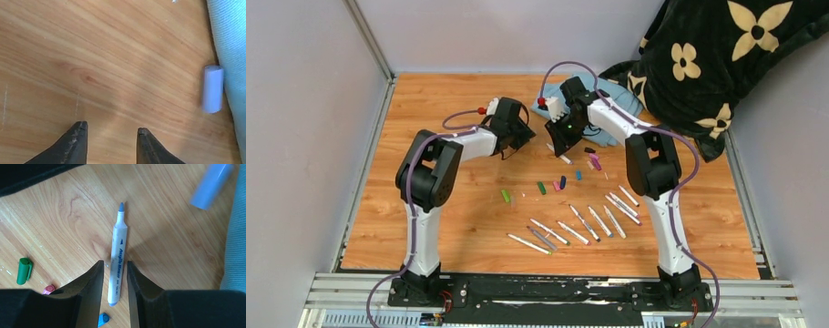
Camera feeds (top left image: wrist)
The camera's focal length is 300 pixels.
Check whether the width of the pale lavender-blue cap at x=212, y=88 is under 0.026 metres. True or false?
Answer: True
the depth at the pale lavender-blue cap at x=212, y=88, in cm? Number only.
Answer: 19.8
